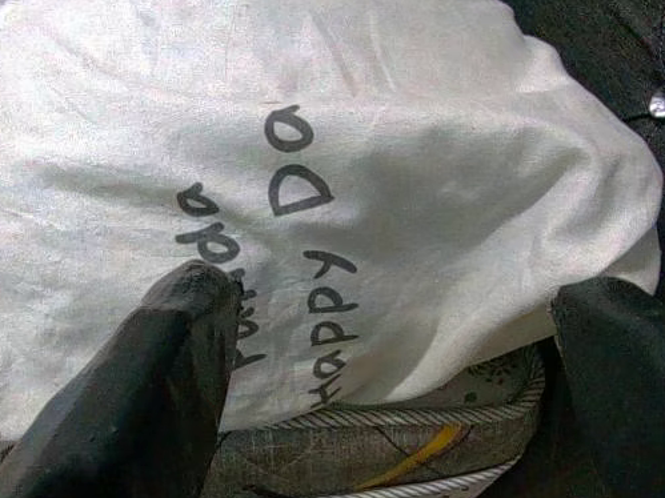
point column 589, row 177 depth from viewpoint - 20.6 cm
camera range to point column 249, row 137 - 19.7 cm
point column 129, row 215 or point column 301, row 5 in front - point column 129, row 215
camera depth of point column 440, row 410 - 31.4 cm
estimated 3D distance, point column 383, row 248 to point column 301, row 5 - 11.5 cm
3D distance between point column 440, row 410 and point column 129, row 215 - 20.6 cm
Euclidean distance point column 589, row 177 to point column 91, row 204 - 18.8 cm
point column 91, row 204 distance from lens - 20.5 cm
